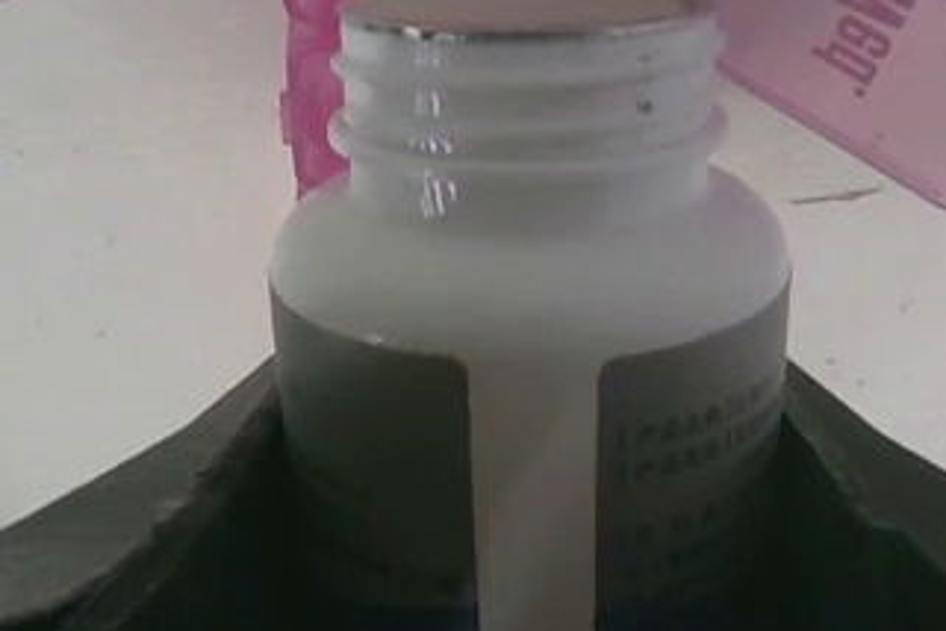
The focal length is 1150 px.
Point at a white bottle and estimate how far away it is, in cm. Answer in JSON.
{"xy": [531, 302], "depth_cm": 9.0}
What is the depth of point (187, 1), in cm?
14.5
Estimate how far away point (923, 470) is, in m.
0.095
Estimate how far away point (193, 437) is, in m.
0.102
